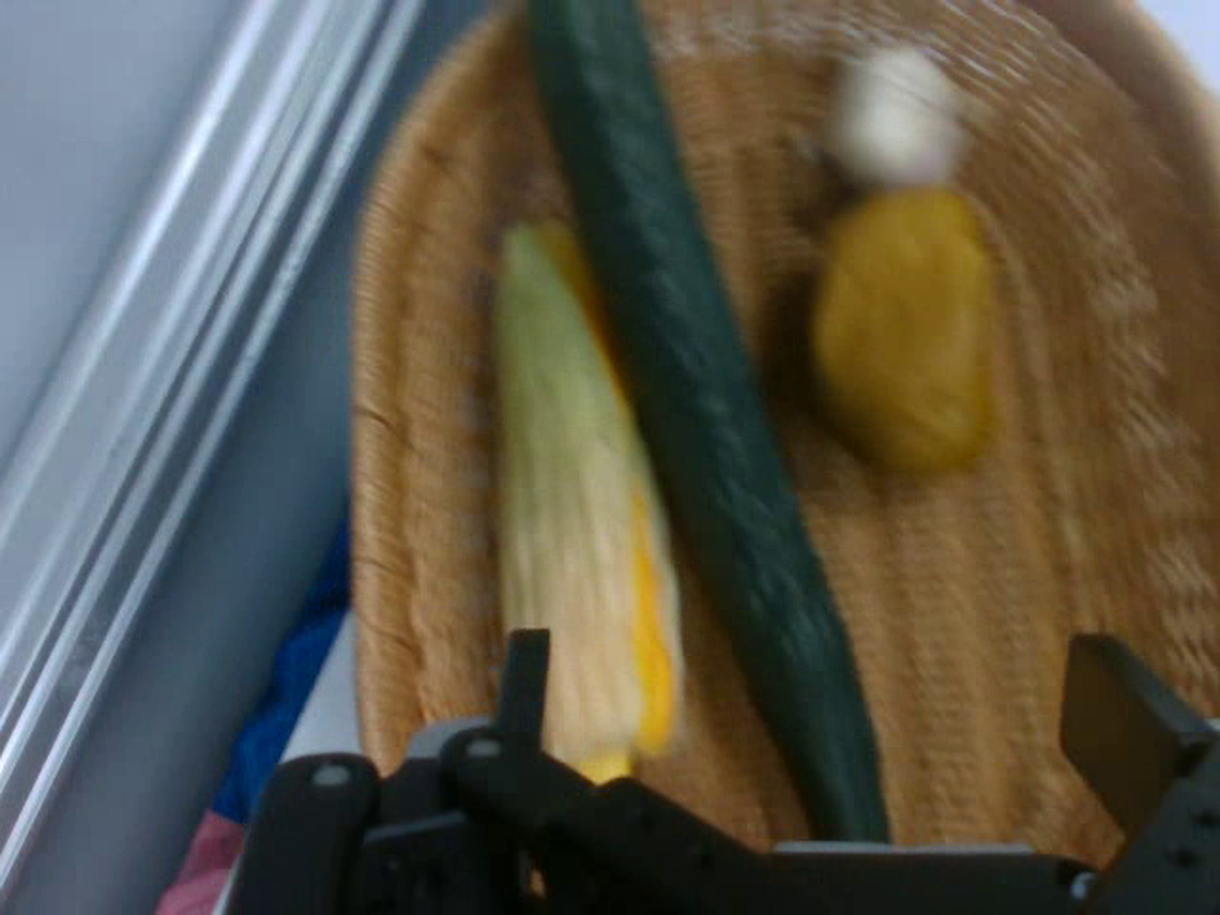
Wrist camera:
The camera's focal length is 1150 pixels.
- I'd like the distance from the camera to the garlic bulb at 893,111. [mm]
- Approx. 375 mm
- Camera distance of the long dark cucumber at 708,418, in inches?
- Approx. 13.4 in
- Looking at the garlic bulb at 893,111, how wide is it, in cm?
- Approx. 4.2 cm
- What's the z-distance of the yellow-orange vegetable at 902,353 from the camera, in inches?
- Approx. 14.0 in
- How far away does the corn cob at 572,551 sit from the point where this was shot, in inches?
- Approx. 13.7 in
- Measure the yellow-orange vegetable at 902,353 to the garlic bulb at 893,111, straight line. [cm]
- Approx. 8.3 cm
